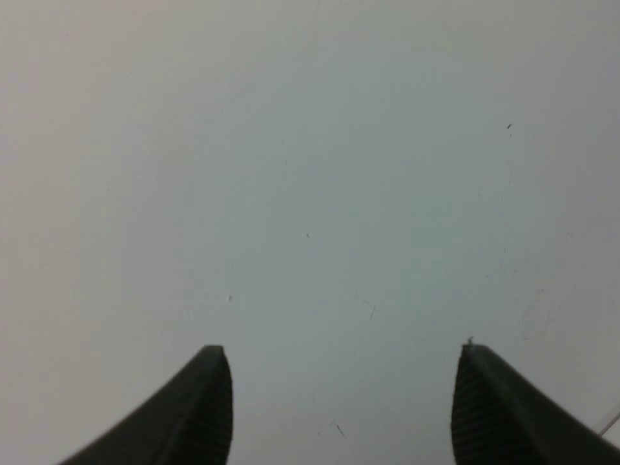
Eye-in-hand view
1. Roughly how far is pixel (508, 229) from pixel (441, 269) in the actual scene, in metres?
0.083
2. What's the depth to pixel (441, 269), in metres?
0.444
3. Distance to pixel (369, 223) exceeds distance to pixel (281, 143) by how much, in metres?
0.053
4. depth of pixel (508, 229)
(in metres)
0.484
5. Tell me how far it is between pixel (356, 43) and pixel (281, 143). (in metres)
0.078
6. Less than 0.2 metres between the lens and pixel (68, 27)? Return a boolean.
False
